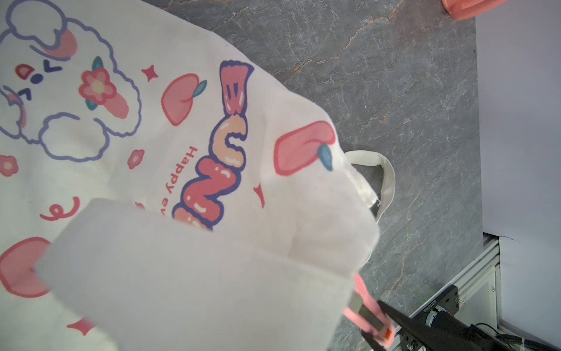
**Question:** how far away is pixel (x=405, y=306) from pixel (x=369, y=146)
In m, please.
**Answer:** ~0.344 metres

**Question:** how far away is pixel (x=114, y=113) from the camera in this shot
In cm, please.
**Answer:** ~19.9 centimetres

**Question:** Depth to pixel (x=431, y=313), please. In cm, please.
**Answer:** ~44.1 centimetres

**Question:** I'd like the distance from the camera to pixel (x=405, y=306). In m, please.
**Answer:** ~0.424 metres

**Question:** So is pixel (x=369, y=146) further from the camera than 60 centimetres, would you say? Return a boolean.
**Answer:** false

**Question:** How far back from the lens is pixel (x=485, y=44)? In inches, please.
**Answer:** ~17.1 inches

